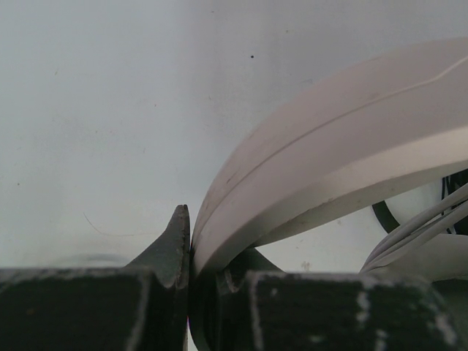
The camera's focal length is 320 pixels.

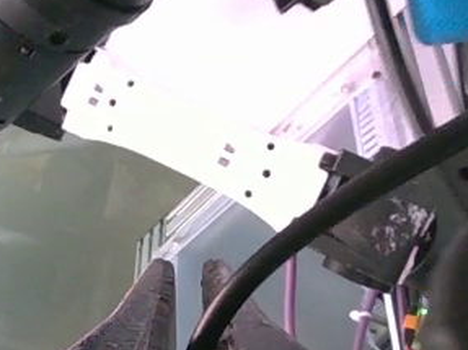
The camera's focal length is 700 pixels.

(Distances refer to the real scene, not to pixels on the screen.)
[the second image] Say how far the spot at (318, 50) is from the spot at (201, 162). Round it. Close to 14 inches.
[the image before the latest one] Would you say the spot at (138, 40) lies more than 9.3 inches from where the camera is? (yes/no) yes
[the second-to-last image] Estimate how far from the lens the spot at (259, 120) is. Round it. Depth: 17 inches.
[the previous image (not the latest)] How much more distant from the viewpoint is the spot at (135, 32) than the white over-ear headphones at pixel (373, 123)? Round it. It's 16 inches farther away.
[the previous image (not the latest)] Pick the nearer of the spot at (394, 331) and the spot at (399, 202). Going with the spot at (394, 331).
